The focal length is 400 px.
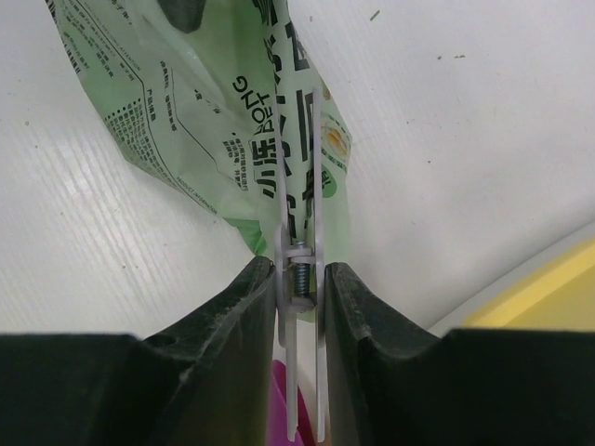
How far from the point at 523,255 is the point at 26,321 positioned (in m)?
0.378

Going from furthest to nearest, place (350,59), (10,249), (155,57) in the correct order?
(350,59) → (10,249) → (155,57)

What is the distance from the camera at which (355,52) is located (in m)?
0.309

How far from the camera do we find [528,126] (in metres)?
0.330

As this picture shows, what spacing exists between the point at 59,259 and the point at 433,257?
0.899ft

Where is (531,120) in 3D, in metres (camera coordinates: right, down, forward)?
(0.198, -0.087, 0.331)

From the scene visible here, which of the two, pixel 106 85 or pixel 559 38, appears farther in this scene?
pixel 559 38

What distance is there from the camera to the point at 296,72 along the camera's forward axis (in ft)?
0.467

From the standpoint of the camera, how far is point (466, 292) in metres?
0.319

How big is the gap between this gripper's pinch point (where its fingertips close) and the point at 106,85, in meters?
0.157

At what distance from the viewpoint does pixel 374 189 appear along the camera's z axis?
0.310m

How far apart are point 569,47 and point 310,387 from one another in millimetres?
356

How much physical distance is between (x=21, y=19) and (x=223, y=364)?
31.7 centimetres

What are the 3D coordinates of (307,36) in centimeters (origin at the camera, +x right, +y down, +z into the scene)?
(0.8, -14.2, 30.3)

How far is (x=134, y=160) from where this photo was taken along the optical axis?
0.767 ft

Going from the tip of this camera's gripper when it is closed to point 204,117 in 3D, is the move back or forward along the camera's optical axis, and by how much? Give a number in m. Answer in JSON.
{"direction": "forward", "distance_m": 0.054}

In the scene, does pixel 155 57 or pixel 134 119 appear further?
pixel 134 119

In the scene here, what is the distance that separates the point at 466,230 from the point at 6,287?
1.106 ft

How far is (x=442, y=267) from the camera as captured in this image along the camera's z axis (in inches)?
12.49

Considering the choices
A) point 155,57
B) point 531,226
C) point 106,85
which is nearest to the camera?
point 155,57

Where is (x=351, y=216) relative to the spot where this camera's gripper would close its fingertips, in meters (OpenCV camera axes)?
(0.041, -0.023, 0.157)

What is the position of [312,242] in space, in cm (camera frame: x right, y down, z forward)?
(0.6, 0.7, 14.5)

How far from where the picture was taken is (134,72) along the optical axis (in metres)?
0.210

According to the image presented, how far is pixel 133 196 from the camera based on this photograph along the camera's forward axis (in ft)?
0.931

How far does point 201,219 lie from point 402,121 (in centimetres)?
17.2

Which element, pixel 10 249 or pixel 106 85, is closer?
pixel 106 85

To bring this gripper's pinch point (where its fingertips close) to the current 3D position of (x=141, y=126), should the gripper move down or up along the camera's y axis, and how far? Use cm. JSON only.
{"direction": "up", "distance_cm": 7.0}
